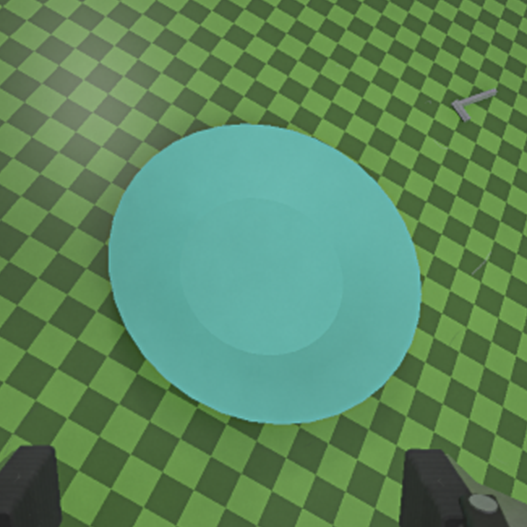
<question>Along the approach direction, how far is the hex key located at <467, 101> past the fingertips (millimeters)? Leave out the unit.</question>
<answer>243</answer>
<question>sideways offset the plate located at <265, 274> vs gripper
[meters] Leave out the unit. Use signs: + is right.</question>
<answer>+0.014</answer>
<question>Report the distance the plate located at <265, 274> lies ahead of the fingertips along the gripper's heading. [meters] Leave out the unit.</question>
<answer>0.142</answer>
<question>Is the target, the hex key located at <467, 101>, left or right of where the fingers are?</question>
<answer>right</answer>
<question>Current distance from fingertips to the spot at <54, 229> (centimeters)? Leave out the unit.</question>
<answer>16.4</answer>
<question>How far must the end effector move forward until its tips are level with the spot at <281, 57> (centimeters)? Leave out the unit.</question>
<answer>23.1</answer>
